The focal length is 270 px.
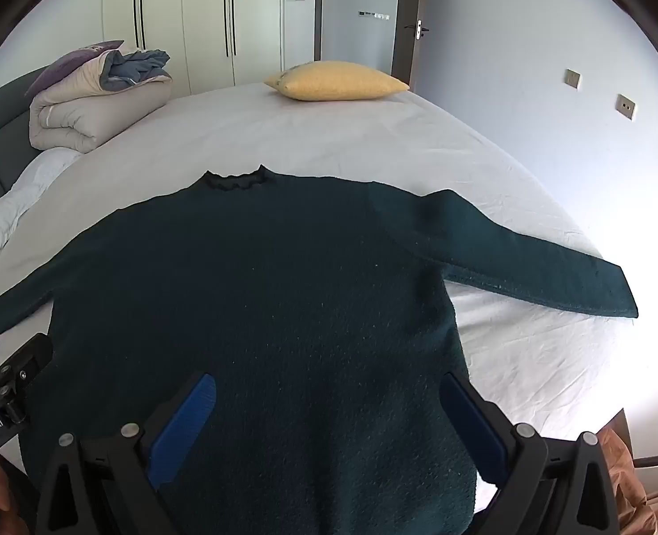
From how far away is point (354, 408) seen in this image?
6.06 inches

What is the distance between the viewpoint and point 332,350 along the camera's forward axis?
0.599ft

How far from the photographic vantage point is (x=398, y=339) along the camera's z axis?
0.187 metres

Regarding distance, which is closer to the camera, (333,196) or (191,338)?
(191,338)

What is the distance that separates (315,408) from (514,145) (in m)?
1.677

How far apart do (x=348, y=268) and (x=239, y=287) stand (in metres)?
0.096

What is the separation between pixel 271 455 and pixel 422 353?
12.4cm

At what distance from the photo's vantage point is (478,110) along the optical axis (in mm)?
1380

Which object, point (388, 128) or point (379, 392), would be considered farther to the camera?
point (388, 128)

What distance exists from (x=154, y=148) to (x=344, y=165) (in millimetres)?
546

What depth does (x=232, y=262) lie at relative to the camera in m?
0.245

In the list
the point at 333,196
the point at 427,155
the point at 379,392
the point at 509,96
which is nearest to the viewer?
the point at 379,392

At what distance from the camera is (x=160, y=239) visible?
0.904 feet

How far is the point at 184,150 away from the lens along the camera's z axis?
516 millimetres

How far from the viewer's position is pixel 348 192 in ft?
1.053

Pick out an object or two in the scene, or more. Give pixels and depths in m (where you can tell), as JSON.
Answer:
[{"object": "rolled beige duvet", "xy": [86, 108]}, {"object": "dark green sweater", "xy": [259, 296], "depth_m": 0.217}, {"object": "yellow pillow", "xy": [339, 80], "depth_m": 0.719}, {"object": "white bed sheet", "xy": [281, 131], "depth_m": 0.540}]

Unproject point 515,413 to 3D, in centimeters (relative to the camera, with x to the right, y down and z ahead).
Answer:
(14.6, 10.9, 15.1)

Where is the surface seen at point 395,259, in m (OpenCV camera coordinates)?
(0.060, -0.008, 0.241)
